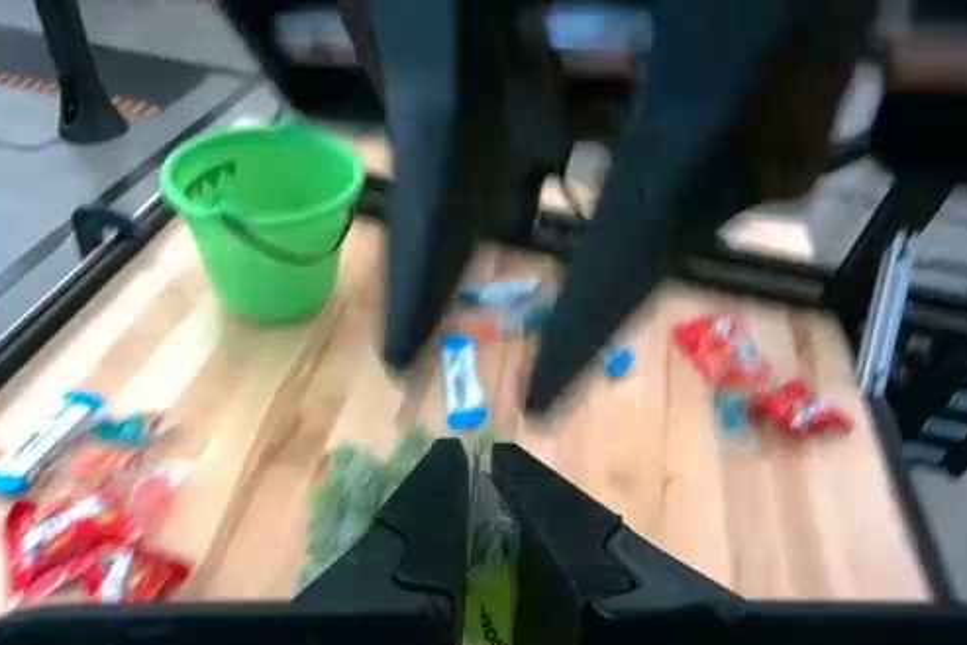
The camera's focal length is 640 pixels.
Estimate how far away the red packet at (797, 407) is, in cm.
52.8
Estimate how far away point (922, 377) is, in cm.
67.5
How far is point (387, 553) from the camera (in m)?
0.07
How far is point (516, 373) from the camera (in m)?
0.57
